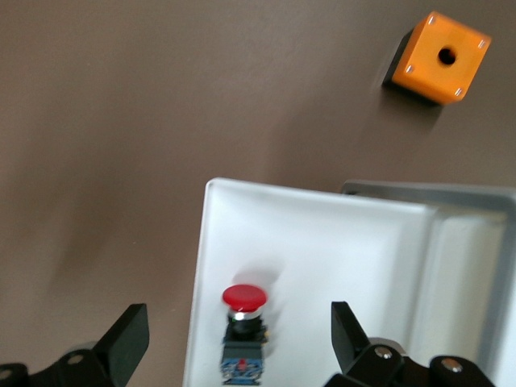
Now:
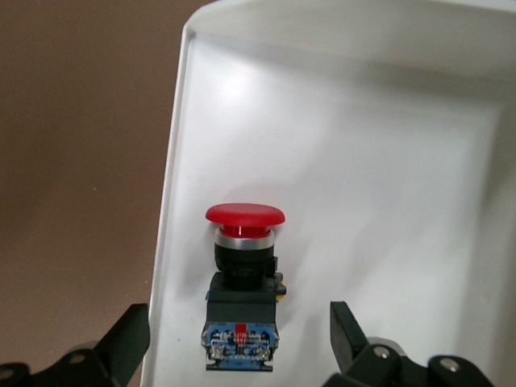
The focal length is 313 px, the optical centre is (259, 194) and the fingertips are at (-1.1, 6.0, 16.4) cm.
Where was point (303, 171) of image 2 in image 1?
[280, 265]
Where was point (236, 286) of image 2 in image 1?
[239, 338]
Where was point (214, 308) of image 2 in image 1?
[227, 350]
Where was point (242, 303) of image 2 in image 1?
[243, 348]
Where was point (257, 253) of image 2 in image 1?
[251, 320]
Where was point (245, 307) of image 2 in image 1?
[244, 350]
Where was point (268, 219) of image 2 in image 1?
[258, 302]
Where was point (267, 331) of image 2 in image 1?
[257, 363]
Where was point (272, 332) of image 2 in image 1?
[259, 364]
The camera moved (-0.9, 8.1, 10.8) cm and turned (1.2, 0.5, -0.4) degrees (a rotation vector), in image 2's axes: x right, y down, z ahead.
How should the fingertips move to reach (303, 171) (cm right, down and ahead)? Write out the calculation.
Match in image 1: (280, 265)
Lens distortion: small
Without the rotation = (280, 265) rotated by (-1.2, -0.5, 0.4) degrees = (277, 272)
Disparity in y = 272 − 171 = 101 px
Pixels from centre = 272 − 194 = 78 px
Depth = (focal length × move down − pixels from centre × move ahead) ÷ disparity = (313 × 8.1 − 78 × 10.8) ÷ 101 = (2535.3 − 842.4) ÷ 101 = 1692.9 ÷ 101 = 16.8 cm
Right of the camera = (x − centre x) × depth ÷ focal length = (303 − 259) × 16.8 ÷ 313 = 2.4 cm
Down from the camera = (y − centre y) × depth ÷ focal length = (171 − 194) × 16.8 ÷ 313 = -1.2 cm
Offset = (right, down, depth) − fingertips = (2.4, -1.2, 16.8) − (-1.1, 6.0, 16.4) = (3.5, -7.2, 0.4) cm
If I closed now, would that point be between the fingertips? no
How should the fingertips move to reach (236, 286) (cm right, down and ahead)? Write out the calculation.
Match in image 1: (239, 338)
Lens distortion: small
Without the rotation = (239, 338) rotated by (-1.2, -0.5, 0.4) degrees = (235, 346)
Disparity in y = 346 − 286 = 60 px
Pixels from centre = 346 − 194 = 152 px
Depth = (focal length × move down − pixels from centre × move ahead) ÷ disparity = (313 × 8.1 − 152 × 10.8) ÷ 60 = (2535.3 − 1641.6) ÷ 60 = 893.7 ÷ 60 = 14.9 cm
Right of the camera = (x − centre x) × depth ÷ focal length = (236 − 259) × 14.9 ÷ 313 = -1.1 cm
Down from the camera = (y − centre y) × depth ÷ focal length = (286 − 194) × 14.9 ÷ 313 = 4.4 cm
Offset = (right, down, depth) − fingertips = (-1.1, 4.4, 14.9) − (-1.1, 6.0, 16.4) = (0.0, -1.6, -1.5) cm
If I closed now, would that point be between the fingertips? maybe
